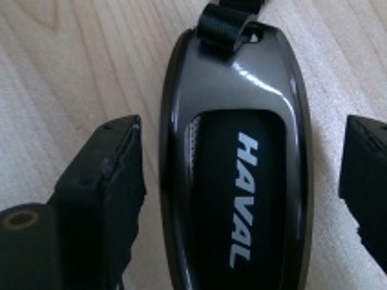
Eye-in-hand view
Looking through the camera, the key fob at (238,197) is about 105 millimetres away.
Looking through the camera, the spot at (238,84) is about 101 millimetres away.
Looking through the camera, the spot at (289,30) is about 119 millimetres away.
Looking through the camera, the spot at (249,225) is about 106 millimetres away.
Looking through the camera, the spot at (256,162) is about 105 millimetres away.
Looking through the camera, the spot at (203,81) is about 101 millimetres away.
